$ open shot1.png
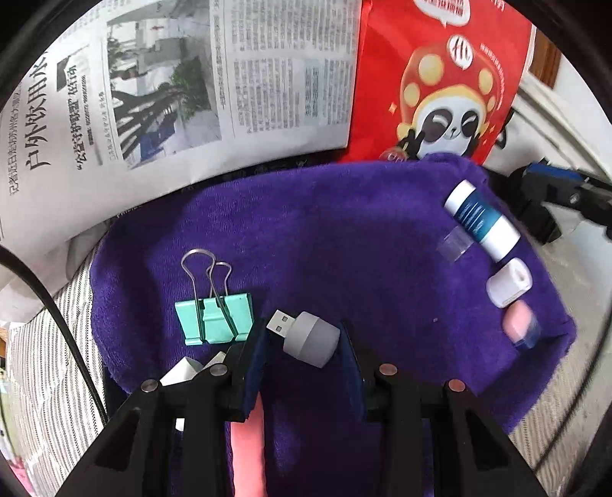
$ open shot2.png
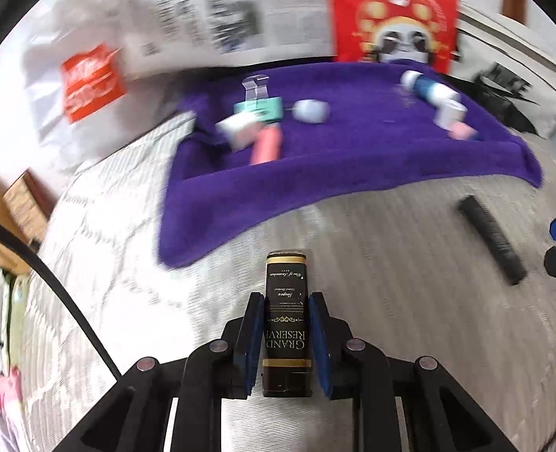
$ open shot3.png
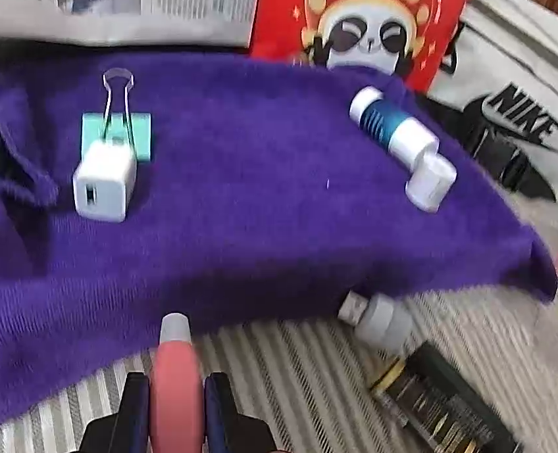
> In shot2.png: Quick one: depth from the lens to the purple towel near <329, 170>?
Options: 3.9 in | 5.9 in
5.9 in
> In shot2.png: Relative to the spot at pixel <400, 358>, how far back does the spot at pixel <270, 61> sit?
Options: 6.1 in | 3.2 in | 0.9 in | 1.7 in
6.1 in
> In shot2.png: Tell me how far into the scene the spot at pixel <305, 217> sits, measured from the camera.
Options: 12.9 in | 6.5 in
6.5 in
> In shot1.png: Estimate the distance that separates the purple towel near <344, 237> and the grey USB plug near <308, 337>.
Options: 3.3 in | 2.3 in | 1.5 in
3.3 in
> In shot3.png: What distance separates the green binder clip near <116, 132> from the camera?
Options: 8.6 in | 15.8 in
8.6 in
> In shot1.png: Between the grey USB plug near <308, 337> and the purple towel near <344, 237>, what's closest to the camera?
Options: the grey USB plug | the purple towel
the grey USB plug
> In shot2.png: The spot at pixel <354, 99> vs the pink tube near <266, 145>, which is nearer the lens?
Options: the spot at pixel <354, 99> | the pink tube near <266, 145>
the pink tube near <266, 145>
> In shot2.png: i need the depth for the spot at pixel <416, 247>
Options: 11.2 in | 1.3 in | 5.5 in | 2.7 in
5.5 in
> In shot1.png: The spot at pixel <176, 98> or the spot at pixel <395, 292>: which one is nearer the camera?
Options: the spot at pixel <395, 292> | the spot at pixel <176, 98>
the spot at pixel <176, 98>
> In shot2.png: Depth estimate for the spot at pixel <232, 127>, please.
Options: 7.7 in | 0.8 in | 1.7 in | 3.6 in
7.7 in
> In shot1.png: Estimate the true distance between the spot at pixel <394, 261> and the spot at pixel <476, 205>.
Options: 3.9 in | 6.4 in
3.9 in
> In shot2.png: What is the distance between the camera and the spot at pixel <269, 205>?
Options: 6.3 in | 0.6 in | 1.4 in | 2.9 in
6.3 in
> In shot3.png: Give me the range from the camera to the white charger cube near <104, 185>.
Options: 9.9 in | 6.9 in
6.9 in
